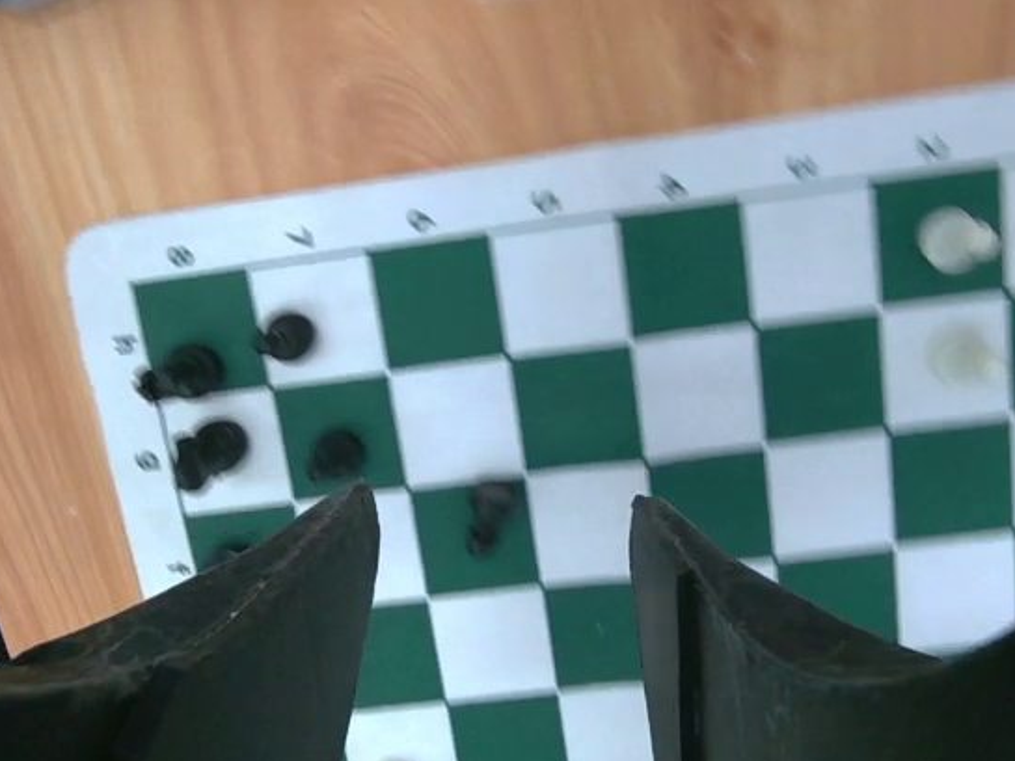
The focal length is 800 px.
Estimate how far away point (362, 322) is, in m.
0.242
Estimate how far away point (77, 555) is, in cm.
26.1
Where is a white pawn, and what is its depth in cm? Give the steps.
Location: (960, 242)
Edges: (929, 213), (979, 263)
Size in the image = √((979 - 929)² + (263 - 213)²) = 71 px
Physical size ≈ 2.0 cm
Depth = focal length × physical size / size in the image = 800 × 2.0 / 71 = 22.5 cm
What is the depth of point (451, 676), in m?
0.262
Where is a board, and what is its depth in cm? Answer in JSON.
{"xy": [636, 317], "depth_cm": 23.8}
